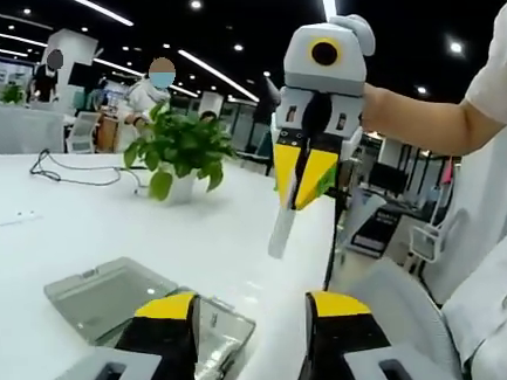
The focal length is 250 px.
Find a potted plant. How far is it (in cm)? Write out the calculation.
Location: (183, 149)
Edge pixels: (152, 198), (202, 121)
Size in pixels = √((202 − 152)² + (198 − 121)²) = 92 px
Physical size ≈ 27.0 cm
Distance from the camera = focal length × physical size / size in pixels = 250 × 27.0 / 92 = 73.4 cm
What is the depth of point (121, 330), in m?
0.20
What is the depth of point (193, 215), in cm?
70.7
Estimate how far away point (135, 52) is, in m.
4.77
